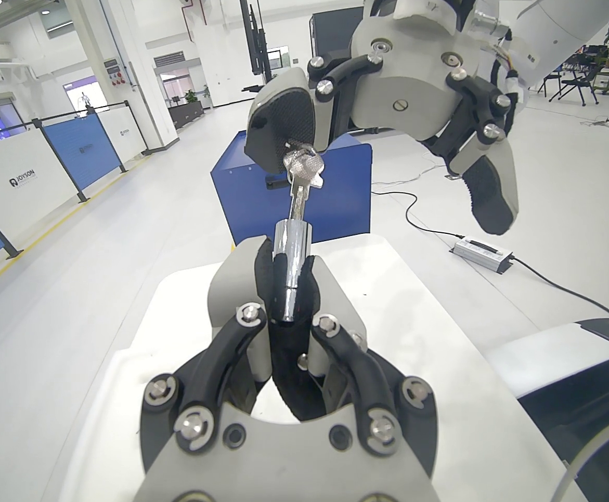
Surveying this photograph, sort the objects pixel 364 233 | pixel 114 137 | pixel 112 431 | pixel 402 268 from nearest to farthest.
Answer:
pixel 112 431 → pixel 402 268 → pixel 364 233 → pixel 114 137

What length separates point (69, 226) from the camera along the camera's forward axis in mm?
2753

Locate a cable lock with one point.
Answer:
[292,252]

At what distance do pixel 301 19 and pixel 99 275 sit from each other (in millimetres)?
6573

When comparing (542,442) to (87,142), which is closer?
(542,442)

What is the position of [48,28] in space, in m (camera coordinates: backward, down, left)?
(-3.750, -4.036, 4.581)

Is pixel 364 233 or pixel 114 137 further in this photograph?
pixel 114 137

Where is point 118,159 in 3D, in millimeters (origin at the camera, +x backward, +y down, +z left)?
(-4471, -1754, 3521)

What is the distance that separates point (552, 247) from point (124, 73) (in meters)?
6.616

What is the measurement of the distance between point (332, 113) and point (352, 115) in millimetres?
23

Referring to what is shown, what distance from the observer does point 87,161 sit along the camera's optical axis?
12.087 feet

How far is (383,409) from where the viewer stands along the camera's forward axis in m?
0.065

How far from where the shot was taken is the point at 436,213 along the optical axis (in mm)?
1915

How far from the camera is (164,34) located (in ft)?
17.687

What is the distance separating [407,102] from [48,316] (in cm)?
225.4

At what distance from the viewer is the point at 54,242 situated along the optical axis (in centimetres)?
244.6

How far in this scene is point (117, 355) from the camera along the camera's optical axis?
1.291 feet

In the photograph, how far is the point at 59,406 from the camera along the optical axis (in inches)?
36.98
